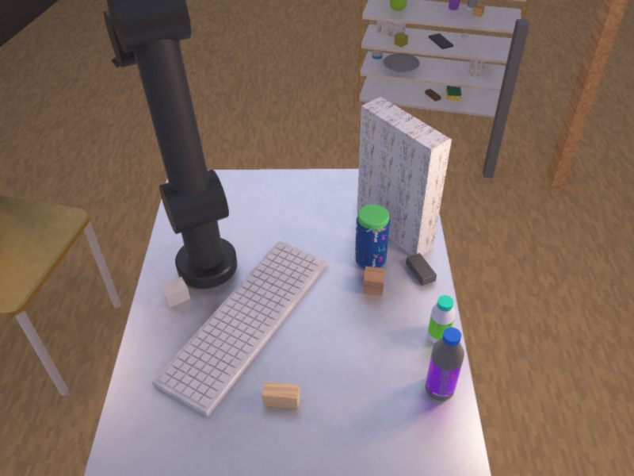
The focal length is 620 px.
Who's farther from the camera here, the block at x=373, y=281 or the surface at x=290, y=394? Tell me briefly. It's the block at x=373, y=281.
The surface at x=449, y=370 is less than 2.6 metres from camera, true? yes
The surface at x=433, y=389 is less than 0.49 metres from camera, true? no
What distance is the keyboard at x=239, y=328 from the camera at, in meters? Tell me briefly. About 1.24 metres.
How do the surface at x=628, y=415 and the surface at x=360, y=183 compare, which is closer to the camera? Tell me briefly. Going with the surface at x=360, y=183.
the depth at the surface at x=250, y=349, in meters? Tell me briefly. It's 1.20 metres away.
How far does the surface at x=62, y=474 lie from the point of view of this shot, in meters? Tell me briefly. It's about 1.86 metres away.
